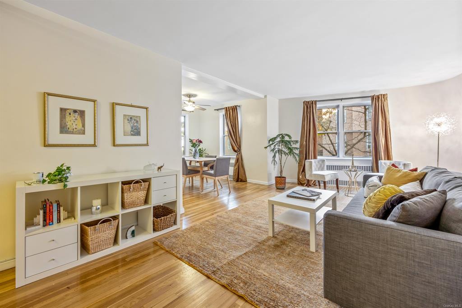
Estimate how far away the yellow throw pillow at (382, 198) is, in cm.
168.4
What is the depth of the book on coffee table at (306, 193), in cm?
267.1
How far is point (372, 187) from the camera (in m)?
2.617
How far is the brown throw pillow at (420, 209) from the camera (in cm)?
123.0
